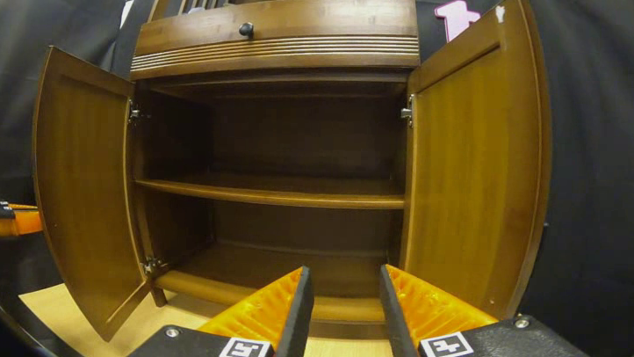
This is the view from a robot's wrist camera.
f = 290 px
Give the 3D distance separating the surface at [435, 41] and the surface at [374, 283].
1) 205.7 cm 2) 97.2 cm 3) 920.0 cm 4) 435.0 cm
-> 2
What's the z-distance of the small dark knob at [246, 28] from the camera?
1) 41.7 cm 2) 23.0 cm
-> 1
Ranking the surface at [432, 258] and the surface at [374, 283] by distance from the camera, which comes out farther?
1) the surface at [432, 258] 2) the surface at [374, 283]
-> 2
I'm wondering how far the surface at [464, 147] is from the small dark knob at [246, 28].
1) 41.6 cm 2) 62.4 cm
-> 1
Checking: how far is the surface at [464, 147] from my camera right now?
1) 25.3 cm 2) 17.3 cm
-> 1
